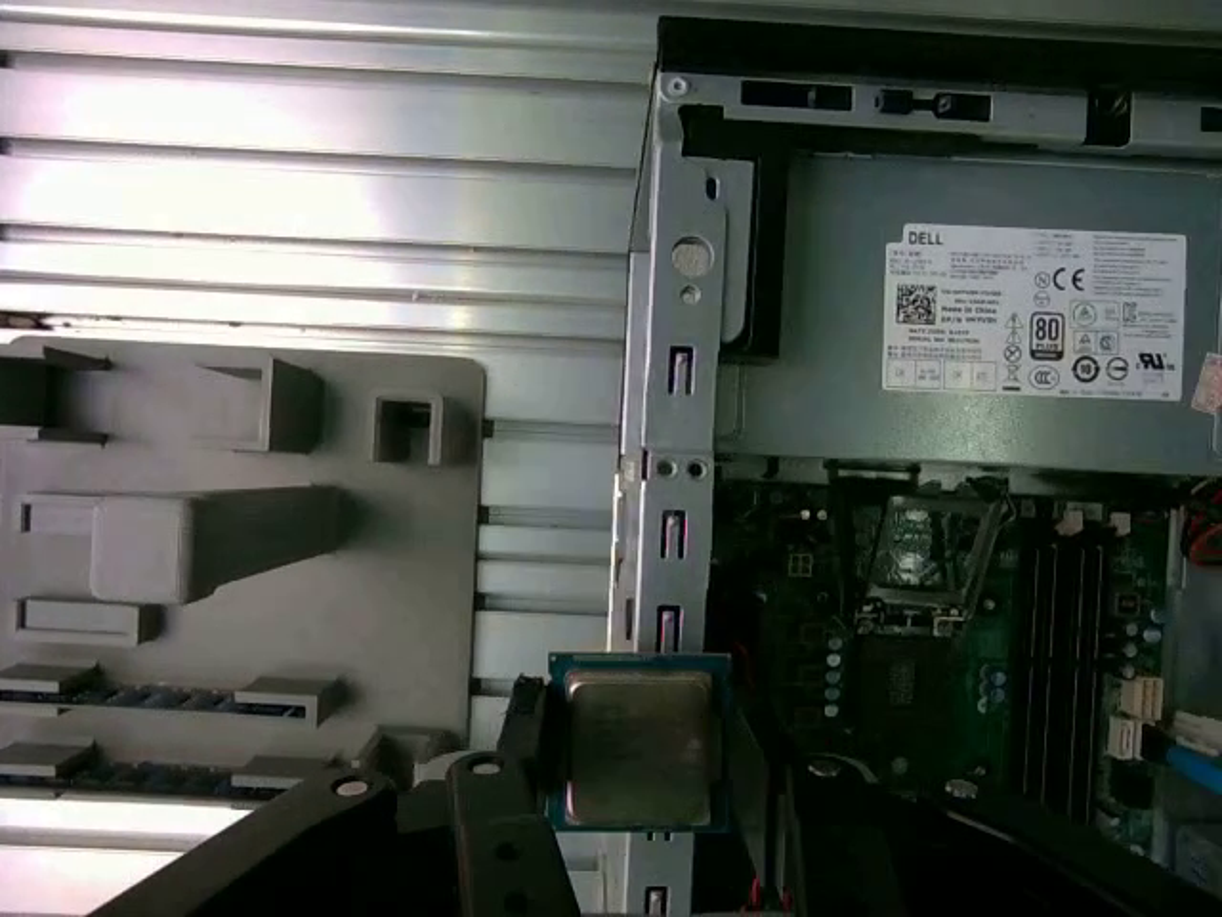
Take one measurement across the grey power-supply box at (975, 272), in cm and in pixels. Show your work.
Actual span ≈ 7.7 cm
Edges: (966, 463), (981, 160)
Apparent span = sqrt((981 - 966)^2 + (463 - 160)^2) = 303 px
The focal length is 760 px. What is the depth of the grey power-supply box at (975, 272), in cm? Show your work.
Distance = focal length * actual span / apparent span = 760 * 7.7 / 303 = 19.3 cm
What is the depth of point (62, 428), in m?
0.340
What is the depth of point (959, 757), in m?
0.335
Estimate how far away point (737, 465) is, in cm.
34.0
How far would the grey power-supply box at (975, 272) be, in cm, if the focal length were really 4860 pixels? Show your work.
Distance = focal length * actual span / apparent span = 4860 * 7.7 / 303 = 123.5 cm
